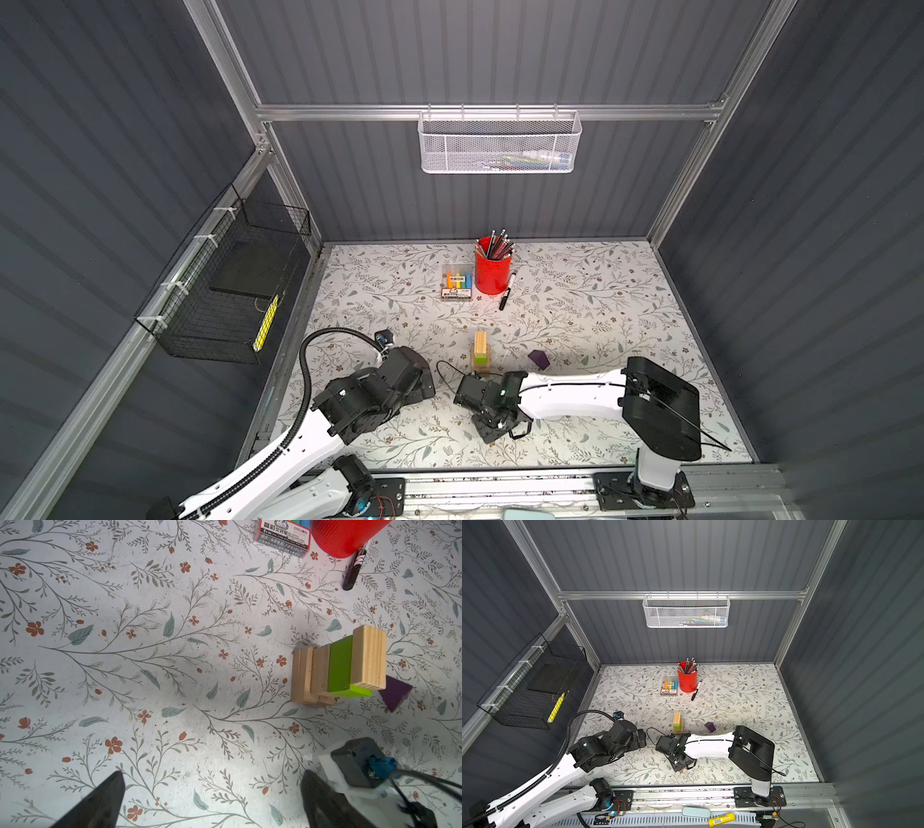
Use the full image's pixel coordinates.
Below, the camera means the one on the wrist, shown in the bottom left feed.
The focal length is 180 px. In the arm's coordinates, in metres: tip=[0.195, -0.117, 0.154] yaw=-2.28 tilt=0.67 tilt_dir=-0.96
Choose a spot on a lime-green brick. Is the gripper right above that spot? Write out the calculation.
Lime-green brick: pixel (340, 666)
Spot straight below the gripper: (189, 742)
Error right in the image ≈ 0.167 m
Error up in the image ≈ 0.084 m
Image right, in the arm's axes = (cos(yaw), sin(yaw)) = (cos(-2.28), sin(-2.28)) = (-0.651, -0.759)
Image up, in the arm's axes = (-sin(yaw), cos(yaw)) = (0.759, -0.651)
Move = error right * image right + error up * image up = 0.167 * (-0.651, -0.759) + 0.084 * (0.759, -0.651) = (-0.045, -0.181) m
Target = tip + move = (0.195, -0.117) + (-0.045, -0.181) = (0.150, -0.298) m
Distance to move = sqrt((-0.045)^2 + (-0.181)^2) = 0.187 m
Lined up (within 0.02 m)? 0.187 >= 0.02, so no
